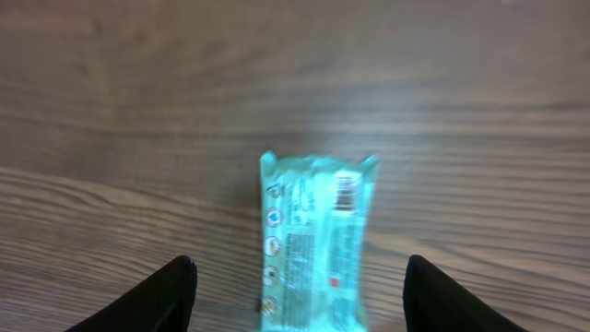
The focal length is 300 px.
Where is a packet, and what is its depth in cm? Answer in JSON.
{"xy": [318, 187], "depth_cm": 20.3}
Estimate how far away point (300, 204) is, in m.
0.20
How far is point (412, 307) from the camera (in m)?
0.09
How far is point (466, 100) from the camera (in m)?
0.22
